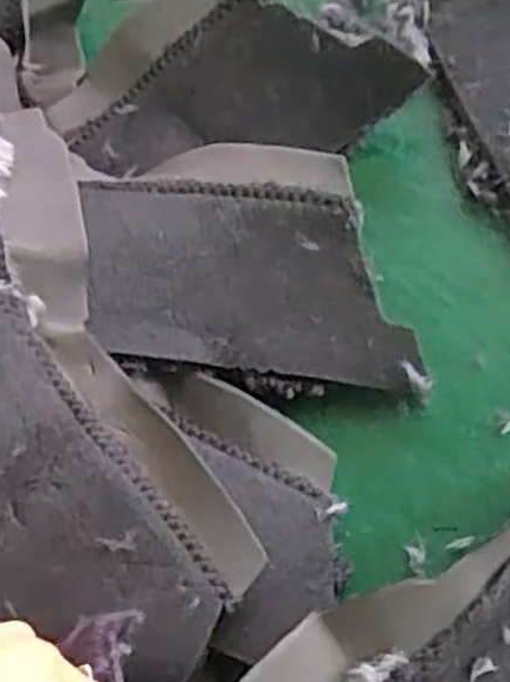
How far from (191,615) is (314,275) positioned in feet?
0.631

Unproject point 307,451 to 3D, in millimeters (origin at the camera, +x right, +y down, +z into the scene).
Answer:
(28, 59, 464)

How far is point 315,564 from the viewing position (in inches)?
17.03

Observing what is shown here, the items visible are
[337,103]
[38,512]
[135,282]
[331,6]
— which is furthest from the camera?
[331,6]

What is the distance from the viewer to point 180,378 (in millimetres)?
464

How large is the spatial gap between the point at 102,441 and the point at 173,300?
0.087 m

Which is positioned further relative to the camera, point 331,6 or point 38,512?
point 331,6

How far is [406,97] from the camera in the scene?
1.736 ft

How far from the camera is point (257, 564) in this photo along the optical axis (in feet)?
1.351

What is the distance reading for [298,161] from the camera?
1.613 feet

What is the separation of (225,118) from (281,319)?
0.127m

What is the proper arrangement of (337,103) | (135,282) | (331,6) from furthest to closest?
1. (331,6)
2. (337,103)
3. (135,282)

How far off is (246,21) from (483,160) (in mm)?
158

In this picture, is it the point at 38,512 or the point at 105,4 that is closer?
the point at 38,512

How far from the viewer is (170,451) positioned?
1.389 ft

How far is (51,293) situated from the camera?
433 mm

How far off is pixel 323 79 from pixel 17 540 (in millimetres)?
306

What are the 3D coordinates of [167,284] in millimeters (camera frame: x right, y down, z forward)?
(-45, -28, 467)

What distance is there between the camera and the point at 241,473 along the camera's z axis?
0.456 metres

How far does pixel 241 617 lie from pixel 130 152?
27.4cm

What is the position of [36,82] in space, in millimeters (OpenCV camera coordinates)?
(-134, -157, 573)

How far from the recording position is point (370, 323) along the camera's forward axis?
47.7cm

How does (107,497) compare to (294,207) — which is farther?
(294,207)
